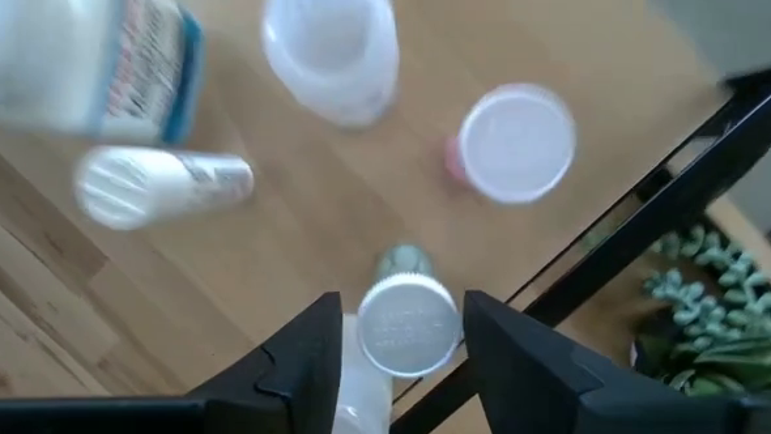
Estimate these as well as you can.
**Question:** Suppose a pointer is wrongly resting on the large labelled bottle near [67, 66] instead of the pink-capped bottle near [516, 144]. To fix it, should it slide left or right in the picture?
**Answer:** Right

**Question:** Sweeping your gaze from the left side of the picture, which of the large labelled bottle near [67, 66] or the pink-capped bottle near [516, 144] would you notice earlier?
**Answer:** The large labelled bottle

**Question:** Viewing this photo on a small screen that starts at the top and scrolls down, which of the large labelled bottle near [67, 66] or the pink-capped bottle near [516, 144] comes into view last?
**Answer:** The pink-capped bottle

